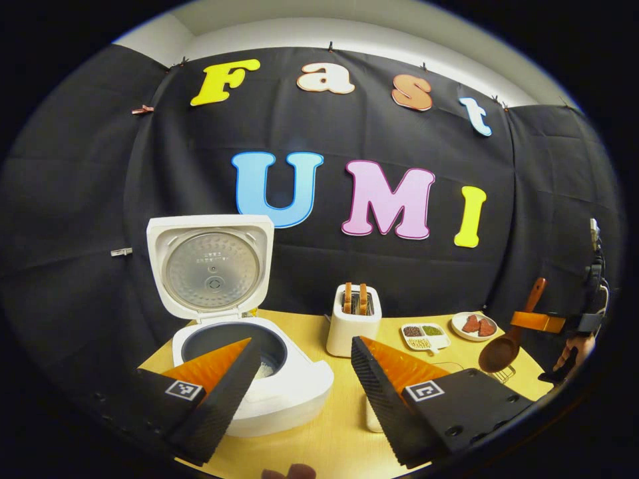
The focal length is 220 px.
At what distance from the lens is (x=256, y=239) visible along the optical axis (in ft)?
1.312

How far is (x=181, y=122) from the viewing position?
2.053ft

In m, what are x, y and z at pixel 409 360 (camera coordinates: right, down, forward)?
(0.054, 0.079, 0.098)

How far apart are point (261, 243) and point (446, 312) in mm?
922

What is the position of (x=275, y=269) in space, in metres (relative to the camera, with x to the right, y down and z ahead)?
(-0.156, 0.124, 0.748)

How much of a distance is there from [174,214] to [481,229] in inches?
51.95

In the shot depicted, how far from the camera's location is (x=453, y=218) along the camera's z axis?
2.528 feet

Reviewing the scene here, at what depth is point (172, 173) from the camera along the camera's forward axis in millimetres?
657

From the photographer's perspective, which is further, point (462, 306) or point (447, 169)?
point (462, 306)

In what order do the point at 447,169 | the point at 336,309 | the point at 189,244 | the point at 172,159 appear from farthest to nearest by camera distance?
1. the point at 447,169
2. the point at 172,159
3. the point at 336,309
4. the point at 189,244

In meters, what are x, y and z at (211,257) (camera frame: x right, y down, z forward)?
(-0.203, 0.038, 0.363)

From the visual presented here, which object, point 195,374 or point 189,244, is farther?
point 189,244

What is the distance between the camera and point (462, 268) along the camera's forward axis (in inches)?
31.80

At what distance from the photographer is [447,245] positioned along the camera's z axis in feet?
2.577

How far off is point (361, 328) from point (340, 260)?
33.7 cm

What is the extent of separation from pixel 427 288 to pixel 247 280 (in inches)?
28.94

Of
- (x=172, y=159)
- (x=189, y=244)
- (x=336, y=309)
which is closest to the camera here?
(x=189, y=244)

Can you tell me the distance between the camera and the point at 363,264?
30.50 inches

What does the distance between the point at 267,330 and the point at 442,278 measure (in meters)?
0.762

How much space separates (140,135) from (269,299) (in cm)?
101.2

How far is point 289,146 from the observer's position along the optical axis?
69.4cm

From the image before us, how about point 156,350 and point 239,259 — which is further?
point 156,350

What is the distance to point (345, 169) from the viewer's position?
720 mm
